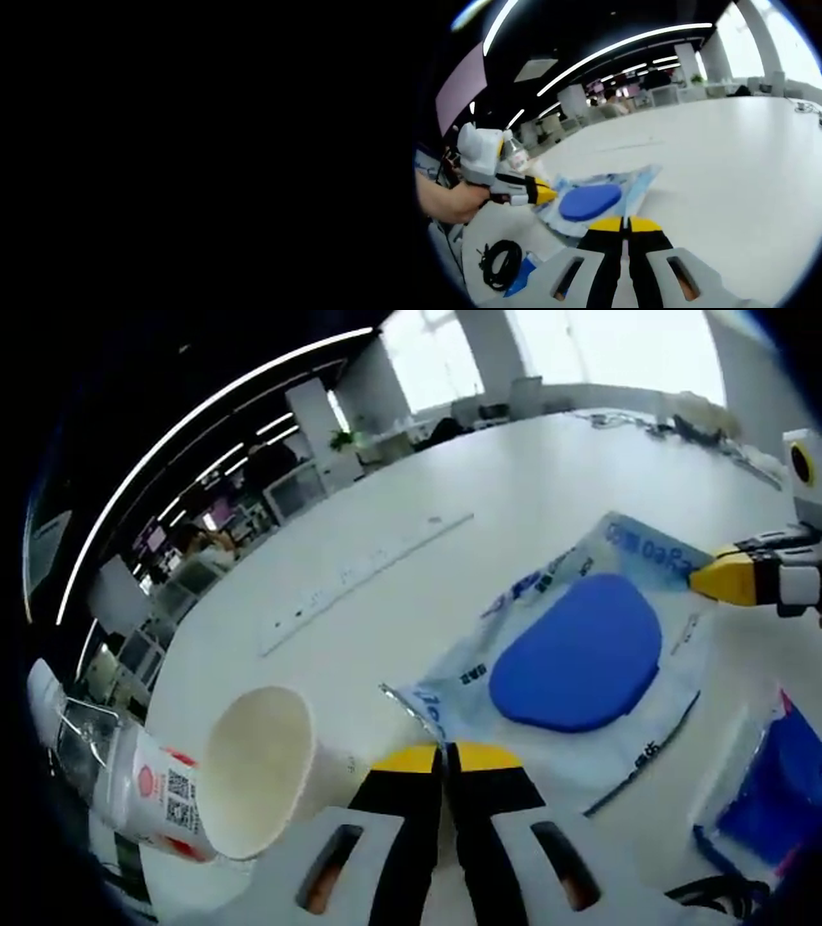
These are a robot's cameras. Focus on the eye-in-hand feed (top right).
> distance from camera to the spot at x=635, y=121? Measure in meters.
0.662 m
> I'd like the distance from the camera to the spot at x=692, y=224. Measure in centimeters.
11.4 cm
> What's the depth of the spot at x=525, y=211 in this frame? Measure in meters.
0.225 m
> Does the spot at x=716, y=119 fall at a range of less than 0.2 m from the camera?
no
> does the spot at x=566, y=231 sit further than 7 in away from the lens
no
